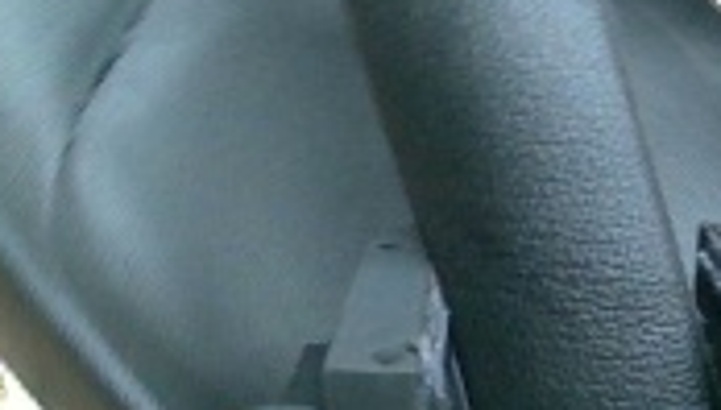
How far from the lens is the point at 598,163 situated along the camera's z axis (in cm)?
8.2

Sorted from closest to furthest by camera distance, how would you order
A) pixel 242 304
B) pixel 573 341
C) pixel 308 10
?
pixel 573 341
pixel 242 304
pixel 308 10

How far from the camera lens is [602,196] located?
8.2 centimetres

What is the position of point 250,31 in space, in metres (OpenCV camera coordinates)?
(-0.015, -0.024, 0.132)

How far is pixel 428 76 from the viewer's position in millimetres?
86

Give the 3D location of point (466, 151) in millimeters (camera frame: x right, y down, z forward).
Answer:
(10, -5, 85)

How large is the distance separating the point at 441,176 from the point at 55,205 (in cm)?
4.8

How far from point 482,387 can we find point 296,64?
0.063 metres

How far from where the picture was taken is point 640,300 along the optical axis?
81mm

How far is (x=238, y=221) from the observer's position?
11.8 centimetres

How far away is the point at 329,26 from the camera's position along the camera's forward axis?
135mm

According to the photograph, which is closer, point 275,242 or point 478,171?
point 478,171

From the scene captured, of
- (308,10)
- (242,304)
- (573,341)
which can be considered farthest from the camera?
(308,10)

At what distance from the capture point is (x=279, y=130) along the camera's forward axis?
0.126 metres

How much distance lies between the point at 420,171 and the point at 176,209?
4.0cm

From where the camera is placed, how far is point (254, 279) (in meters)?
0.115

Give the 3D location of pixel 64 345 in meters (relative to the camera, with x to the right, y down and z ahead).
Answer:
(-0.032, 0.016, 0.102)

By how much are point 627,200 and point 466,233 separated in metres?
0.016

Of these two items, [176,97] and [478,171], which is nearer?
[478,171]

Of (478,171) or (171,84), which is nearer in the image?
(478,171)

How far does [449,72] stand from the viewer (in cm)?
8.5

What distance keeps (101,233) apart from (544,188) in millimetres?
54
